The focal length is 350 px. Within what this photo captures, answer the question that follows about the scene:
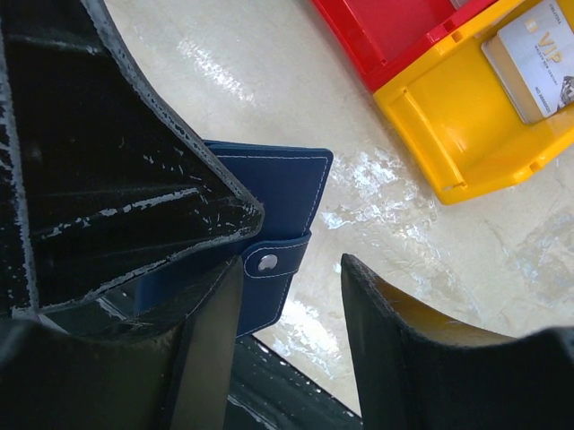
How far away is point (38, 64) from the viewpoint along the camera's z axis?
0.069m

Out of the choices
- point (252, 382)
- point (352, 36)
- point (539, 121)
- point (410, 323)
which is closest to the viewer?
point (410, 323)

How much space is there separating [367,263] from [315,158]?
223 millimetres

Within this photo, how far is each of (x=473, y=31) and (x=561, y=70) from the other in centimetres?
11.2

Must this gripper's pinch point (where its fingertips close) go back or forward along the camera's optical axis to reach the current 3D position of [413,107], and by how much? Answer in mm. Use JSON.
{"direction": "forward", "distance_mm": 138}

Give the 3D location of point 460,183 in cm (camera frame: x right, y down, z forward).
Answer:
(14.1, -3.2, 29.7)

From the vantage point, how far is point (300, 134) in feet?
1.100

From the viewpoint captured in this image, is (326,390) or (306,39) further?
(326,390)

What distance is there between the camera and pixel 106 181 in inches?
3.58

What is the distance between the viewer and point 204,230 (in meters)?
0.121

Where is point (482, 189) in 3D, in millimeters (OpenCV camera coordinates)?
(153, -25, 284)

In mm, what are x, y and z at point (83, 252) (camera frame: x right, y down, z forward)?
(-58, 9, 96)

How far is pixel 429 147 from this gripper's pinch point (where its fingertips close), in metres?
0.204

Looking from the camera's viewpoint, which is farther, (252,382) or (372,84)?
(252,382)

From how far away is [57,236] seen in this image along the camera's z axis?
0.081 meters

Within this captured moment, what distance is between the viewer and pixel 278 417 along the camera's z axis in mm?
362

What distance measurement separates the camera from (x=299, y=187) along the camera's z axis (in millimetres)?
149

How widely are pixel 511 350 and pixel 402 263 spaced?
12.74 inches

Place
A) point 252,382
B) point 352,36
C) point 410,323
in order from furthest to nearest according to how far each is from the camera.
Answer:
point 252,382 → point 352,36 → point 410,323

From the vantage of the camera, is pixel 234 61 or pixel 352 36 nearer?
pixel 352 36

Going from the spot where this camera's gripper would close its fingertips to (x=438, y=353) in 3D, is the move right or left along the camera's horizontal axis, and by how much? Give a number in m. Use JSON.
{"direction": "right", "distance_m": 0.022}

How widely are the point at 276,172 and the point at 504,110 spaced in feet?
0.968

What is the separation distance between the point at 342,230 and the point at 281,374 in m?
0.160

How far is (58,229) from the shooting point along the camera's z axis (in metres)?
0.080

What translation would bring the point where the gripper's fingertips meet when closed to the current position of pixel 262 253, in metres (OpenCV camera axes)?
(-0.012, -0.004, 0.002)

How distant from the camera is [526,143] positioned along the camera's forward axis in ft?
0.964

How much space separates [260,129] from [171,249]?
0.790 feet
